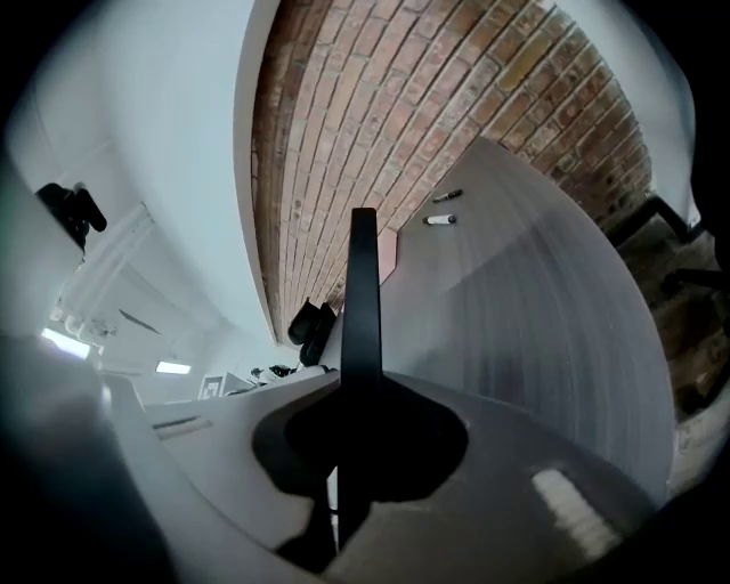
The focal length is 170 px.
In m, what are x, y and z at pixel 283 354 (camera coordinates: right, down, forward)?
(-2.006, 1.687, 3.864)

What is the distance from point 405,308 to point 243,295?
1.762 m

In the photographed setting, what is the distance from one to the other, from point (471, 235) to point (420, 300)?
138mm

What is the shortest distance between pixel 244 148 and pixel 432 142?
2.031 ft

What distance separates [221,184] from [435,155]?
78.4 centimetres

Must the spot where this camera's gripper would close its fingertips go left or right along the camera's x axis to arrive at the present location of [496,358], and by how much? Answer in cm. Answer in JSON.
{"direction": "right", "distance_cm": 12.4}

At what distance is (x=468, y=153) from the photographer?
35.4 cm

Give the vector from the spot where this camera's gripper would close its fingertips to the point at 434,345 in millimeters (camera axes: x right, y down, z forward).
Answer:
(98, 26, 108)

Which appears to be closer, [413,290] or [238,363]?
[413,290]

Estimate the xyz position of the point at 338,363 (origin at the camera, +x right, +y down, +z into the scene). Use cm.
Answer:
(-9.8, 28.3, 59.4)

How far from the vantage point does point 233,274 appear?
1182 mm

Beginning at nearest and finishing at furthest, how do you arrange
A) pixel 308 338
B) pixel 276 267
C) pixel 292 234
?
pixel 292 234
pixel 308 338
pixel 276 267

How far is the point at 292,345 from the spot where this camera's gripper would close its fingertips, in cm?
380.4

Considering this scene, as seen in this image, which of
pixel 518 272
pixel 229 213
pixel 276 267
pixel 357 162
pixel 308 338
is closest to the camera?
pixel 518 272

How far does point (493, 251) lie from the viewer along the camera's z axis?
0.184m

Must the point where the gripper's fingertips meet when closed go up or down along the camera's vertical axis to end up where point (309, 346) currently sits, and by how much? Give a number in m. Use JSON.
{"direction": "down", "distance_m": 0.321}

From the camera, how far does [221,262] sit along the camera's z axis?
1084 millimetres

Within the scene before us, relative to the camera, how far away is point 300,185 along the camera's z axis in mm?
609

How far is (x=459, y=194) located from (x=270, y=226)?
88.0cm

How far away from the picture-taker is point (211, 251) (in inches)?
39.41

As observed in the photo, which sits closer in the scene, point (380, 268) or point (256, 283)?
point (380, 268)

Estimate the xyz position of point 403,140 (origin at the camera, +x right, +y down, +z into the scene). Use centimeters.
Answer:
(11.0, -41.8, 40.8)

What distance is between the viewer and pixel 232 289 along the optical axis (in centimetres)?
148.6

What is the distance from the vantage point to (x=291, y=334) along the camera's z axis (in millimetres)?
971

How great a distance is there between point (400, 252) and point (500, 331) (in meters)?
0.420

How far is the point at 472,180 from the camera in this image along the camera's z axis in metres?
0.293
